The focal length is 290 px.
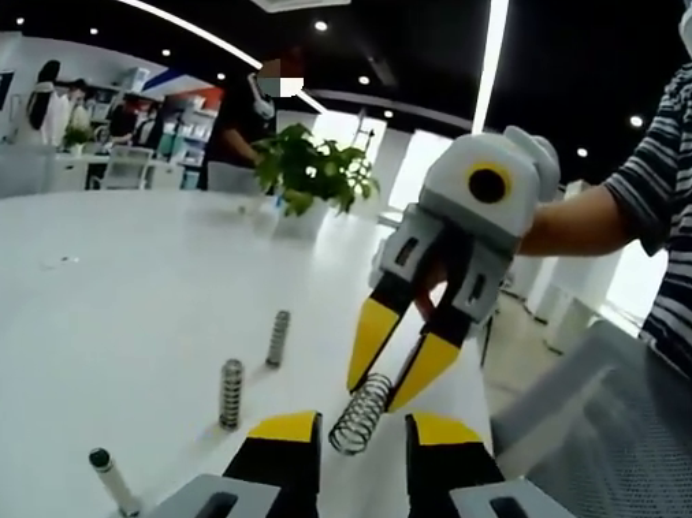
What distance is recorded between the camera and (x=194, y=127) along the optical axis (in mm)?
3899

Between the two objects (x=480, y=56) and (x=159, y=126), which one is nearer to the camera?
(x=480, y=56)

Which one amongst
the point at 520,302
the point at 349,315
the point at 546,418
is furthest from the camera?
the point at 520,302

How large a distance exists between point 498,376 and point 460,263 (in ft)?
7.687

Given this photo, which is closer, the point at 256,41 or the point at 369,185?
the point at 369,185

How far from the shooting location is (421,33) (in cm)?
252.8

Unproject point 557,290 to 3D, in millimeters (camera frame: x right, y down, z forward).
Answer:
(3355, 454, 3711)

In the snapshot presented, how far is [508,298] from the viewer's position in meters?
4.845

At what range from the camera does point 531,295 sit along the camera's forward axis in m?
4.303

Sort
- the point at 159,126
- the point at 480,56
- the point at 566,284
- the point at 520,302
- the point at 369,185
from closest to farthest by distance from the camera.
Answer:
the point at 369,185 < the point at 480,56 < the point at 159,126 < the point at 566,284 < the point at 520,302

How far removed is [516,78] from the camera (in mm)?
2521

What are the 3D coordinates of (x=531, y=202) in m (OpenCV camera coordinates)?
(0.111, -0.036, 0.147)

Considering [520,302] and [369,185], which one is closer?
[369,185]

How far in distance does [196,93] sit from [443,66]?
13.291 ft

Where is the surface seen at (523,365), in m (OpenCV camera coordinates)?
(1.693, 1.013, 2.270)

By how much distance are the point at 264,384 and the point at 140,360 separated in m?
0.118

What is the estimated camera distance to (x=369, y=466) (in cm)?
17.1

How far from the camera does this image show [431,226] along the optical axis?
0.187 metres

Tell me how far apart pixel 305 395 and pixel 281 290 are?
229 mm

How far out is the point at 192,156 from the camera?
4042 millimetres

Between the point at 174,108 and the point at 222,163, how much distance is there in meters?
2.878

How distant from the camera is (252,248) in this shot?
606 millimetres

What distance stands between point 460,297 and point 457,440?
98mm
